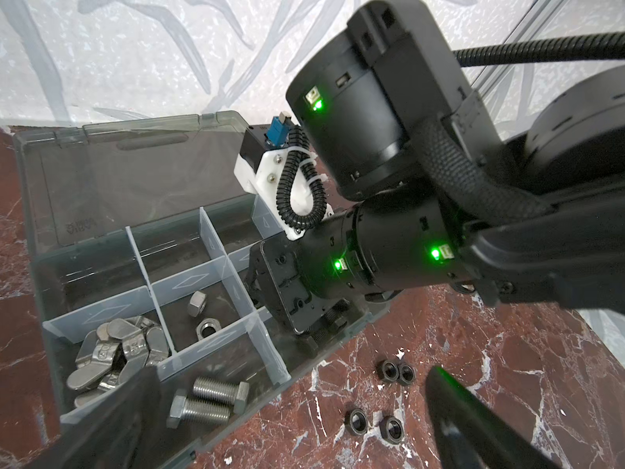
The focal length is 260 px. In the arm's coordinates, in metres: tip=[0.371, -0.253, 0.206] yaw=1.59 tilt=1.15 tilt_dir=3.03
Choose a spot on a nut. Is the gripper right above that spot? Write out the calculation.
Nut: at (391, 427)
Going straight down, the gripper lands at: (237, 424)
Gap right in the image ~ 0.169 m
Gap up in the image ~ 0.003 m
Image right, in the arm's axes = (cos(yaw), sin(yaw)) = (cos(1.59), sin(1.59)) = (-0.019, 1.000)
Image up, in the arm's axes = (-sin(yaw), cos(yaw)) = (-1.000, -0.019)
Move = gap right * image right + gap up * image up = 0.169 * (-0.019, 1.000) + 0.003 * (-1.000, -0.019) = (-0.006, 0.169) m
New position = tip + move = (0.371, -0.253) + (-0.006, 0.169) = (0.365, -0.084) m
Distance to move = sqrt((-0.006)**2 + 0.169**2) = 0.169 m
Lined up (within 0.02 m)? 0.169 >= 0.02, so no
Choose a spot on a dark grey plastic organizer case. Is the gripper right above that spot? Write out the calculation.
Dark grey plastic organizer case: at (154, 241)
Going straight down, the gripper lands at: (237, 424)
Gap right in the image ~ -0.109 m
Gap up in the image ~ 0.157 m
Image right, in the arm's axes = (cos(yaw), sin(yaw)) = (cos(1.59), sin(1.59)) = (-0.019, 1.000)
Image up, in the arm's axes = (-sin(yaw), cos(yaw)) = (-1.000, -0.019)
Move = gap right * image right + gap up * image up = -0.109 * (-0.019, 1.000) + 0.157 * (-1.000, -0.019) = (-0.155, -0.112) m
New position = tip + move = (0.371, -0.253) + (-0.155, -0.112) = (0.216, -0.365) m
Distance to move = sqrt((-0.155)**2 + (-0.112)**2) = 0.191 m
Lined up (within 0.02 m)? 0.191 >= 0.02, so no
